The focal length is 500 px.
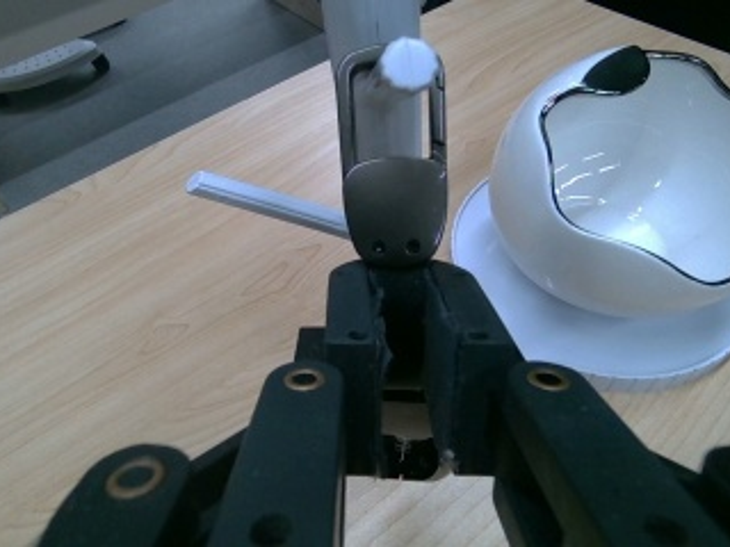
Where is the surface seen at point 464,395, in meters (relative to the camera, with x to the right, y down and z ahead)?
(0.016, 0.020, 0.081)

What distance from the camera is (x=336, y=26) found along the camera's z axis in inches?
3.44

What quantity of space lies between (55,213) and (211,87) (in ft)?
4.203

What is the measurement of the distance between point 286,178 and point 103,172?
0.512 feet

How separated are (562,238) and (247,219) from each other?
0.712 ft

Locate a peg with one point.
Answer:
(407, 62)

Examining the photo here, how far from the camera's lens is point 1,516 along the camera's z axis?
239mm

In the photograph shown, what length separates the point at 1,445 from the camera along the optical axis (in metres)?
0.262

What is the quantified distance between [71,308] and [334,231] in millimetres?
249

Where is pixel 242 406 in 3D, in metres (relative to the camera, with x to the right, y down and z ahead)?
(-0.066, 0.072, 0.266)

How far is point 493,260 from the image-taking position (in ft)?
0.973

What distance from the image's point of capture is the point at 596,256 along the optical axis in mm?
209

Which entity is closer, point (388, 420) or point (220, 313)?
point (388, 420)

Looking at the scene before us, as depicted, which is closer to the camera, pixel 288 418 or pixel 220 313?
pixel 288 418

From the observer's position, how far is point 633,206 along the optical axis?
29.3 cm

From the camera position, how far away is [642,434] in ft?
0.799

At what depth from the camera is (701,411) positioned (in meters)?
0.248

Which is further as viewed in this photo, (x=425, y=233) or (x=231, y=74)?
(x=231, y=74)
